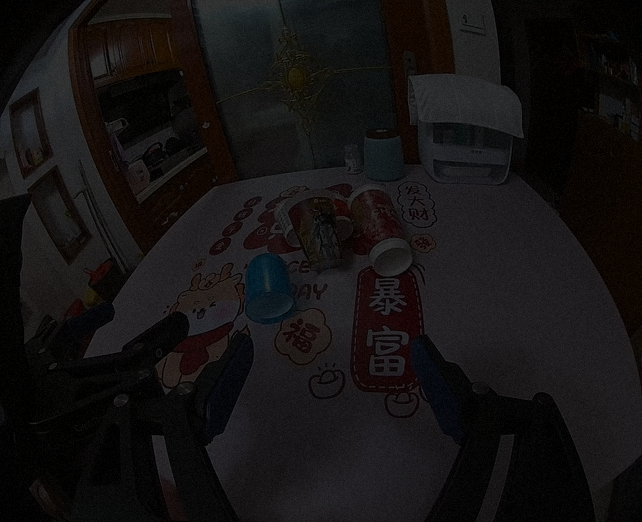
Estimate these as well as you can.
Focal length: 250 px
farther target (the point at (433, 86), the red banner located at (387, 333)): point at (433, 86)
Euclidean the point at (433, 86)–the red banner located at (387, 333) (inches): 21.8
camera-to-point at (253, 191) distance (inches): 28.8
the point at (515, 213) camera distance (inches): 18.1
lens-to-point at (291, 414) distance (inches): 10.0
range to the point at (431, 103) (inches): 17.0
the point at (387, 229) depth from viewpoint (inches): 14.2
